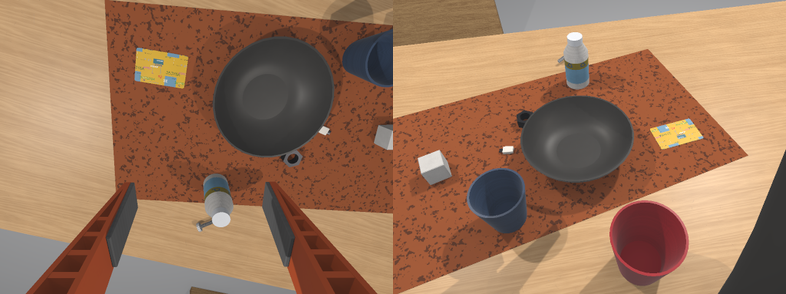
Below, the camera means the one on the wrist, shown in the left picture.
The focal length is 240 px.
- three-part TCP move to the card at (160, 68) (inches): left by 3, up by 1 and forward by 13
- Cam view up-or-down from the gripper axis for the cup at (385, 57): up
- finger-to-nut at (293, 161) gap (inches): 15
- wrist image vertical delta from the gripper's centerline to the bottle at (218, 199) (inches): down by 7
- TCP approach distance the cup at (385, 57) (inches): 12
- required fingertip move to reach the bolt at (202, 225) (inches): right by 0, down by 12 and forward by 12
